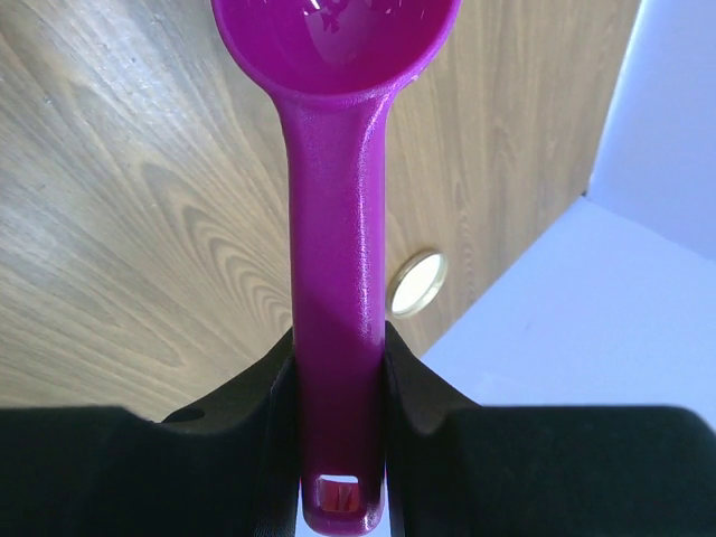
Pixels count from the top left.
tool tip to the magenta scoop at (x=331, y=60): 3.4 in
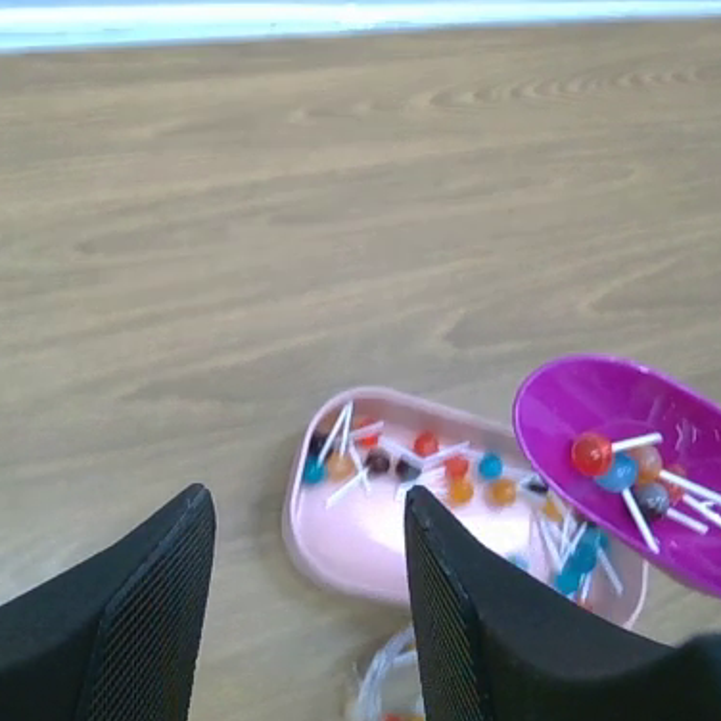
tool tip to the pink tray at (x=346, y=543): 10.0 in
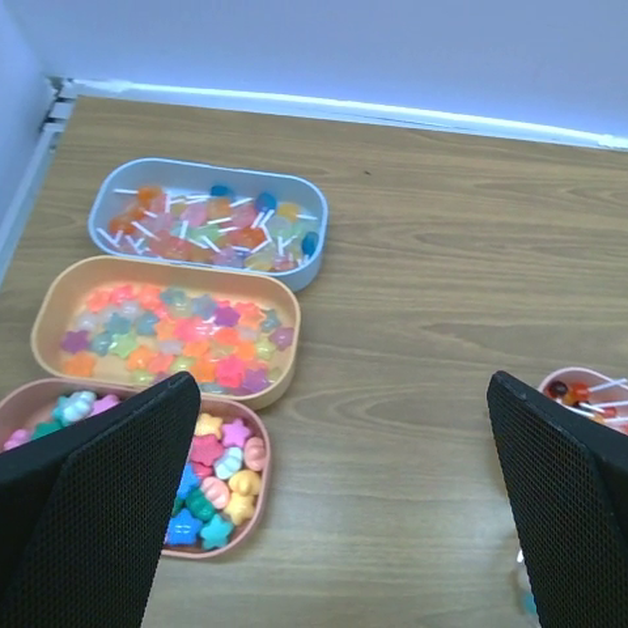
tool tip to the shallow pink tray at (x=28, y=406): 12.4 in
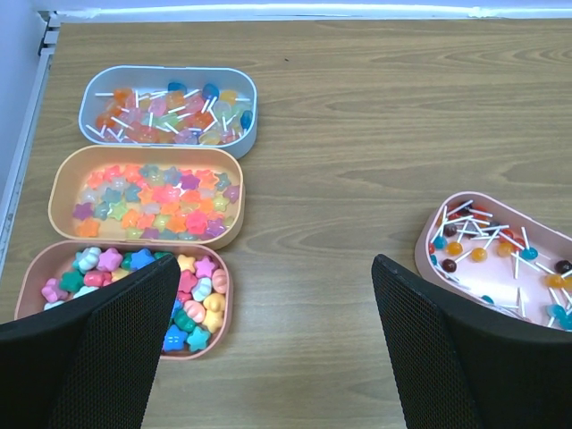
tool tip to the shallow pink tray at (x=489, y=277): 11.9 in
